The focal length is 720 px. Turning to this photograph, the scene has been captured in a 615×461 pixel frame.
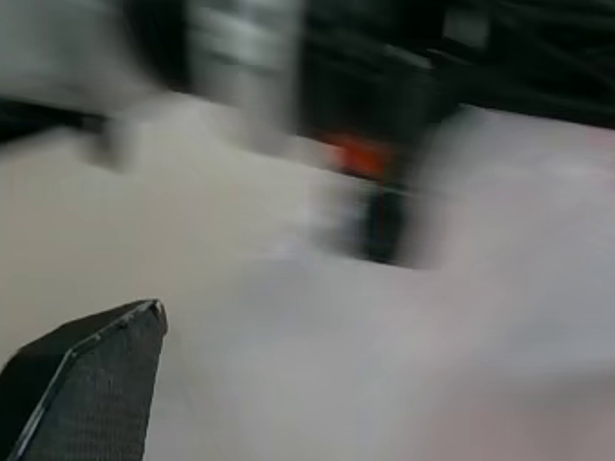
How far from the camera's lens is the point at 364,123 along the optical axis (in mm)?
130

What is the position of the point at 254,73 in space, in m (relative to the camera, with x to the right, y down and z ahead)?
(-0.009, -0.028, 0.128)

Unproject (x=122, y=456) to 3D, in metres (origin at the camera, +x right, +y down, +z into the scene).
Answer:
(-0.022, 0.027, 0.083)

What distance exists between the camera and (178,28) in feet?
0.420

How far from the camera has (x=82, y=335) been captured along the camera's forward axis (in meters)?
0.081

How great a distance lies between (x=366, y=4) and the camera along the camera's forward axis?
122 mm

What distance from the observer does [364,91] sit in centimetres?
12.6

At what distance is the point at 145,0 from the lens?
0.126 metres

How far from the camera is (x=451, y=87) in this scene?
129mm

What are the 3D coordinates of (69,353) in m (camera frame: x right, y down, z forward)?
(-0.024, 0.013, 0.074)

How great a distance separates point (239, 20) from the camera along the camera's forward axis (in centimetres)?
12.4

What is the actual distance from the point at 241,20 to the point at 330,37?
0.015m

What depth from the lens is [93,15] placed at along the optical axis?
128 millimetres
